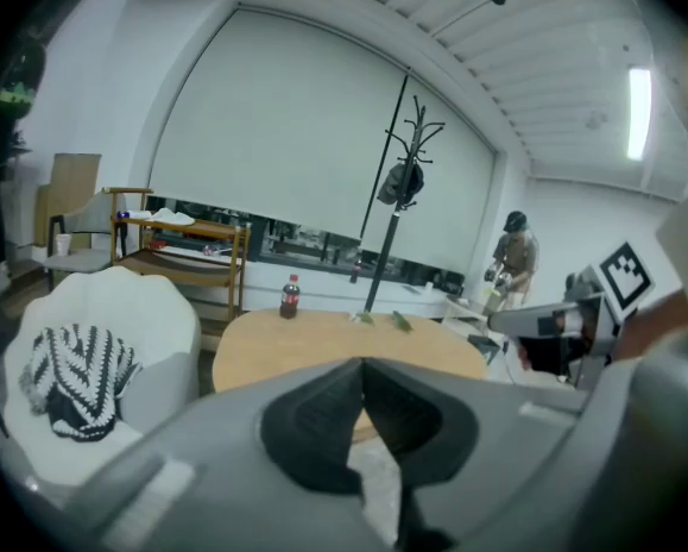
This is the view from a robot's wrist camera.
(1) is the spot at pixel 272,256 nearer to camera compared to the spot at pixel 284,248
Write 1 for yes and 0 for no.
Solution: 1
(2) Does the camera see the spot at pixel 214,242 from a shorter distance than the spot at pixel 490,230? Write 1 for yes and 0 for no.
Solution: 1
(3) Identify the one closer to the camera: the spot at pixel 314,274 or the spot at pixel 409,152.
Solution: The spot at pixel 409,152
(4) Estimate the distance that separates the spot at pixel 404,207 and the spot at pixel 214,242. Measure in meters.
Solution: Roughly 1.39 m
